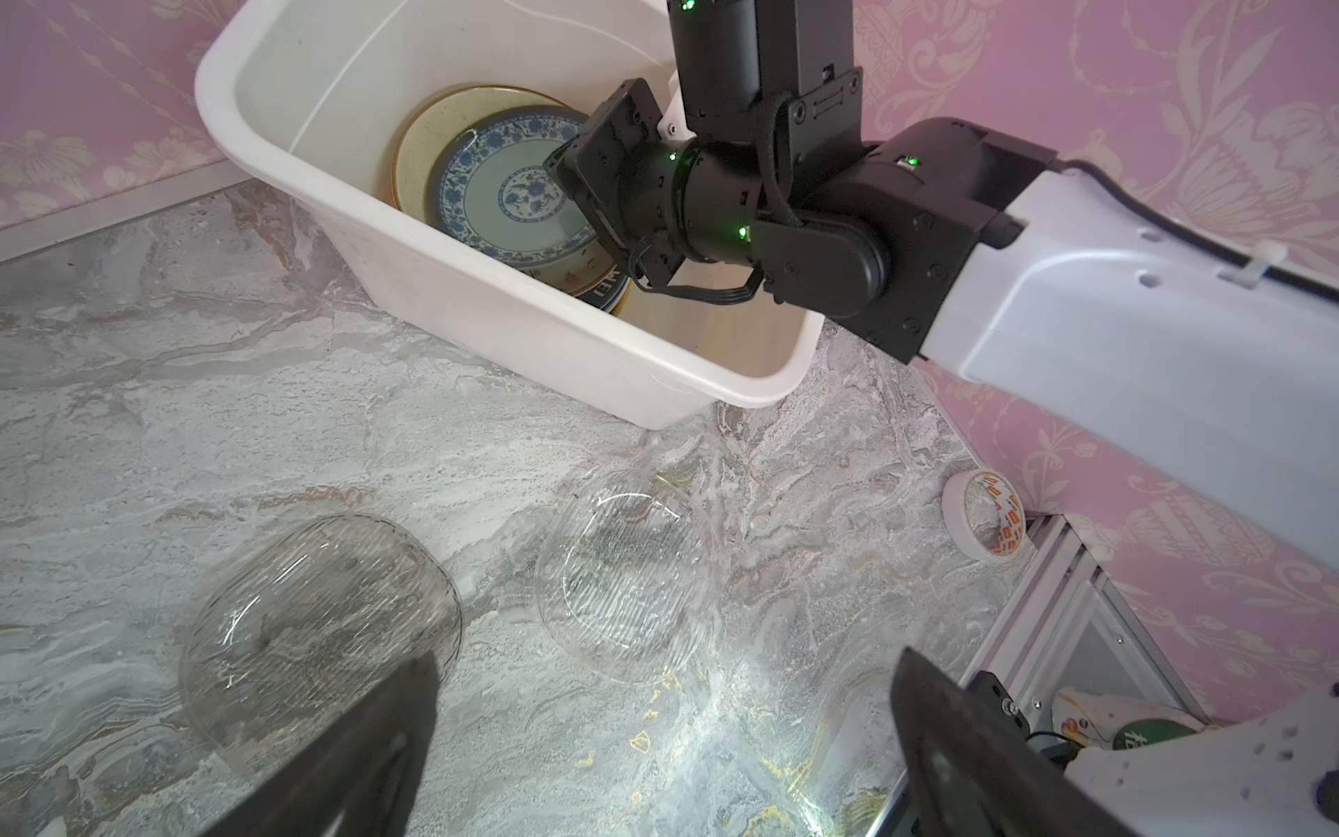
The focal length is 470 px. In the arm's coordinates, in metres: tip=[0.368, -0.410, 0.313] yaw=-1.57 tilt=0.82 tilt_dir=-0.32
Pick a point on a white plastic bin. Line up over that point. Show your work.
White plastic bin: at (318, 74)
Going straight down, the gripper lands at: (537, 598)
Gap right in the picture ≈ -0.151 m
Gap up in the picture ≈ 0.270 m
Picture right, in the arm's axes = (cos(yaw), sin(yaw)) = (cos(-1.57), sin(-1.57)) = (0.001, -1.000)
Picture up, in the arm's axes = (-sin(yaw), cos(yaw)) = (1.000, 0.001)
Move = gap right × picture right + gap up × picture up = -0.151 × (0.001, -1.000) + 0.270 × (1.000, 0.001) = (0.270, 0.151) m
Target = tip + move = (0.368, -0.410) + (0.270, 0.151) = (0.638, -0.259) m
Length of the move = √(0.270² + 0.151²) = 0.309 m
Already lined up (within 0.02 m)? 0.309 ≥ 0.02, so no
